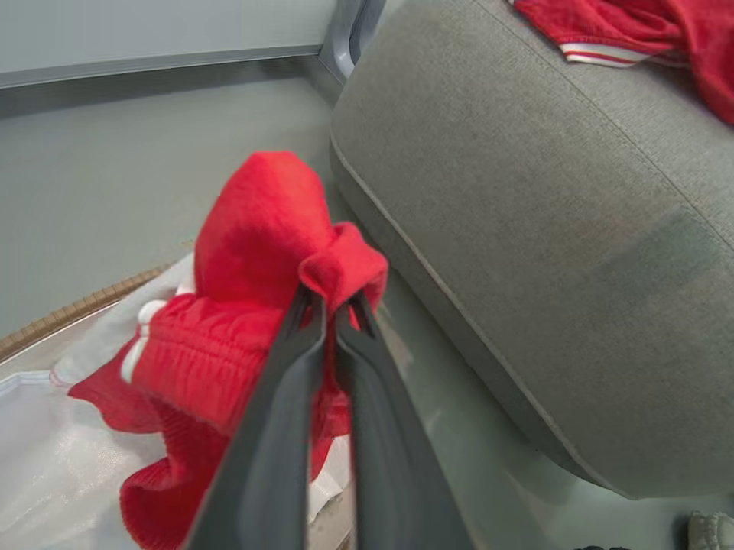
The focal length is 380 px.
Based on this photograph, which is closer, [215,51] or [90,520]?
[90,520]

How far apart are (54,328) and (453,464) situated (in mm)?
442

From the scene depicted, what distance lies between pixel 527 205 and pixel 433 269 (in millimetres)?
130

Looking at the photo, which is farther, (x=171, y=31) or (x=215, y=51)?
(x=215, y=51)

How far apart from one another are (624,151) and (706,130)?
0.083 metres

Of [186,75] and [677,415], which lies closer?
[677,415]

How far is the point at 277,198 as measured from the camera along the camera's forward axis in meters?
0.096

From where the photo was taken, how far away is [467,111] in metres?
0.346

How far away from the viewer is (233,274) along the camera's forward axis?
0.104 meters

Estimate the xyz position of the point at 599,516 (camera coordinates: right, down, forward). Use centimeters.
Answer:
(31.1, 32.5, 53.6)

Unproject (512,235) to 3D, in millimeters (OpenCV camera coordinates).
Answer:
(134, -37, 361)

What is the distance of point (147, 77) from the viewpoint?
1.760ft

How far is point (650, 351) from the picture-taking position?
0.326m

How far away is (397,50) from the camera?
375 millimetres

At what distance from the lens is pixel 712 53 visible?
304 millimetres

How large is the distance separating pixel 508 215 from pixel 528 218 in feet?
0.056

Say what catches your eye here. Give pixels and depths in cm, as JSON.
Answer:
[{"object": "clothing", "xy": [257, 230], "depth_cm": 9.6}]

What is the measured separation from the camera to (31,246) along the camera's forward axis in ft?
1.178
